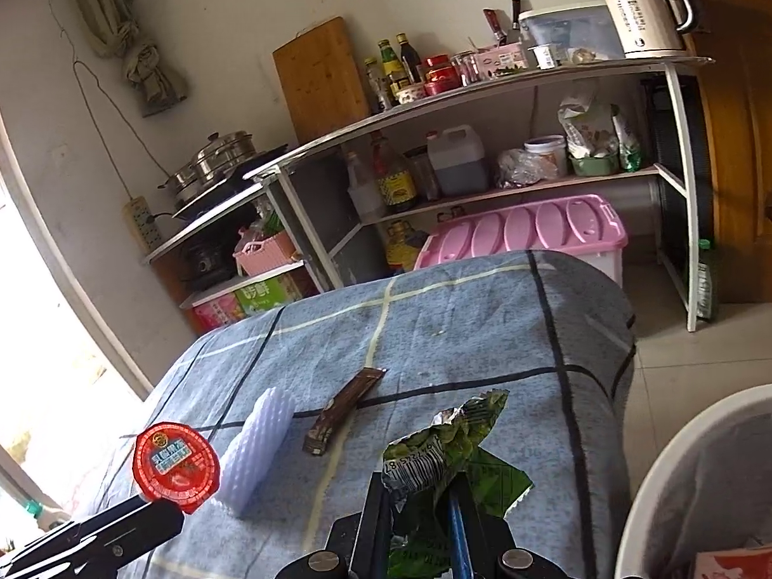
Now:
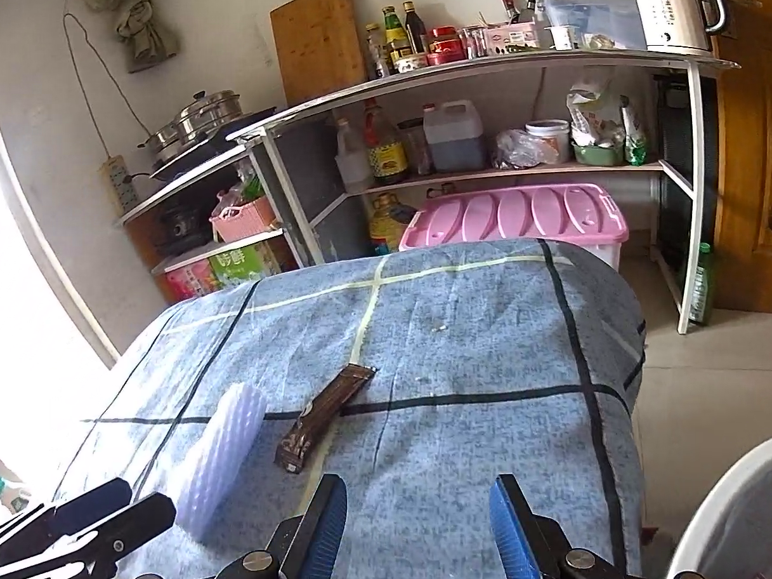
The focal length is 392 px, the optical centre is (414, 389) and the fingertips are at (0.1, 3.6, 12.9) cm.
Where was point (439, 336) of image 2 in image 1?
[438, 339]
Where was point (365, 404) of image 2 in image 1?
[376, 397]
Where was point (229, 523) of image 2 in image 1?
[264, 500]
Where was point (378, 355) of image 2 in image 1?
[388, 359]
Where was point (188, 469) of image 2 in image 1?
[229, 458]
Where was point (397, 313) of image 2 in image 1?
[404, 324]
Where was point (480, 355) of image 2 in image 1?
[471, 350]
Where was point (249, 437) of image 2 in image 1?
[281, 431]
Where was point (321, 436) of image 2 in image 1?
[341, 425]
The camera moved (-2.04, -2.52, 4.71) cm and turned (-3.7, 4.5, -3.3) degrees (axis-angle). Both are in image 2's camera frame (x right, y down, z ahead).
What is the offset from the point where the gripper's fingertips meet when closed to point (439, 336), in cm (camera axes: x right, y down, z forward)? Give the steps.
Same point in image 1: (438, 339)
Lens distortion: small
Without the rotation = (438, 339) rotated by (3.7, -4.5, 3.3) degrees = (411, 314)
Parallax in x = 411 - 439 = -28 px
Pixels from centre = 411 - 414 = -3 px
Depth = (focal length × move right - pixels from centre × move ahead) / parallax = (392 × (-2.04) - (-3) × 4.71) / (-28) = (-799.68 - (-14.13)) / (-28) = -785.55 / (-28) = 28.1 cm
Right of the camera = (x - centre x) × depth / focal length = (439 - 414) × 28.1 / 392 = 1.8 cm
Down from the camera = (y - centre y) × depth / focal length = (336 - 389) × 28.1 / 392 = -3.8 cm
Offset = (right, down, depth) - fingertips = (1.8, -3.8, 28.1) - (0.1, 3.6, 12.9) = (1.7, -7.4, 15.2) cm
Between the fingers? no
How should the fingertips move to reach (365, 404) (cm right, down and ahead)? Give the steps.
Same point in image 1: (376, 397)
Lens distortion: small
Without the rotation = (376, 397) rotated by (3.7, -4.5, 3.3) degrees = (345, 369)
Parallax in y = 369 - 404 = -35 px
Pixels from centre = 369 - 389 = -20 px
Depth = (focal length × move down - pixels from centre × move ahead) / parallax = (392 × (-2.52) - (-20) × 4.71) / (-35) = (-987.84 - (-94.2)) / (-35) = -893.64 / (-35) = 25.5 cm
Right of the camera = (x - centre x) × depth / focal length = (365 - 414) × 25.5 / 392 = -3.2 cm
Down from the camera = (y - centre y) × depth / focal length = (404 - 389) × 25.5 / 392 = 1.0 cm
Offset = (right, down, depth) - fingertips = (-3.2, 1.0, 25.5) - (0.1, 3.6, 12.9) = (-3.3, -2.6, 12.6) cm
Between the fingers? no
